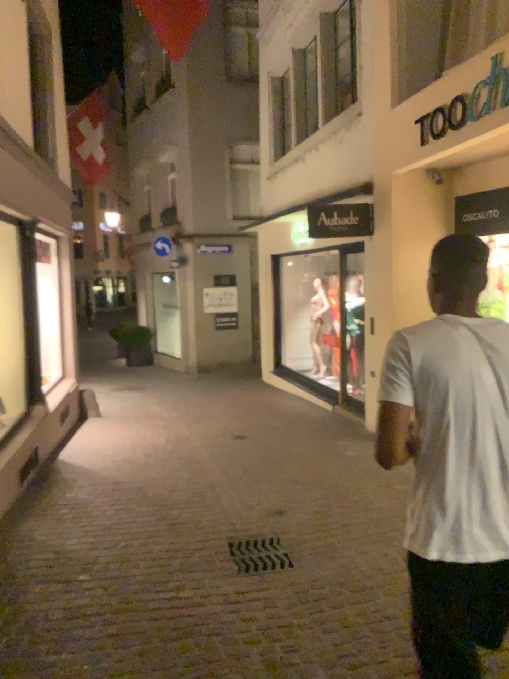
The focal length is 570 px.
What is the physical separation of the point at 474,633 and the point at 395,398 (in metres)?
0.81

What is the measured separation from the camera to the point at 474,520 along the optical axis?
4.93ft

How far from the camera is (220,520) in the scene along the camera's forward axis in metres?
4.18

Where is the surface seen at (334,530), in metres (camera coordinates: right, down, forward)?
(0.55, 1.36, 3.92)

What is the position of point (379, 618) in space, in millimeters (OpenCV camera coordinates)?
(624, 1420, 2836)

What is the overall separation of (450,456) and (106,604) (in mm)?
2277

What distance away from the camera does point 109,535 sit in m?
3.90

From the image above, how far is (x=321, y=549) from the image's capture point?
3.65 metres

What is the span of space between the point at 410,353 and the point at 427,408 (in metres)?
0.15

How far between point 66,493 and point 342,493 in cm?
227

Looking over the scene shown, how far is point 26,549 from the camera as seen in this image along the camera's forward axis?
3688 mm

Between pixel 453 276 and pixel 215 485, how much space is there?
369 cm

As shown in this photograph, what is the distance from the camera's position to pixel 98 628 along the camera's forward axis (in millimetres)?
2793

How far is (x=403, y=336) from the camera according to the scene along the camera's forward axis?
1562 millimetres

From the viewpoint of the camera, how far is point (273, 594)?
10.2 ft

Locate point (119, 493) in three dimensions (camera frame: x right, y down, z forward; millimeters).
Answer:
(-1109, 1333, 4723)

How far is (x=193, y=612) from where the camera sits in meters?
2.93
